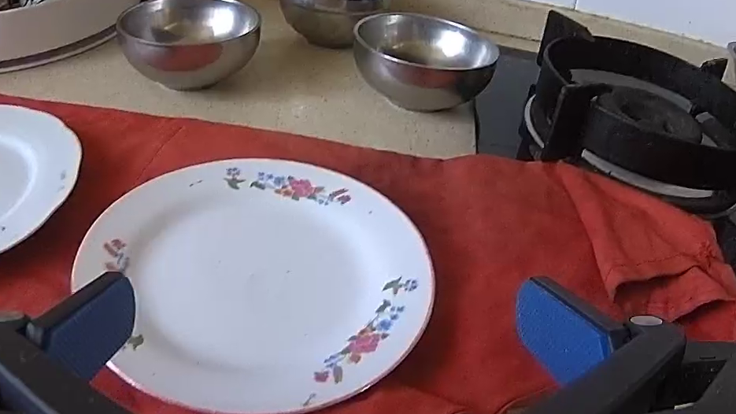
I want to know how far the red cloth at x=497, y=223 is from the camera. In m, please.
About 0.325 m
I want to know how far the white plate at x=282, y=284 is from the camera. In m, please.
About 0.275 m
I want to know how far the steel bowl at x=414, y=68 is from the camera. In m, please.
About 0.411 m
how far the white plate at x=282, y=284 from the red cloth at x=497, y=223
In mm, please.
About 131 mm
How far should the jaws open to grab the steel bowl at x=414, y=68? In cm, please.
About 10.5 cm
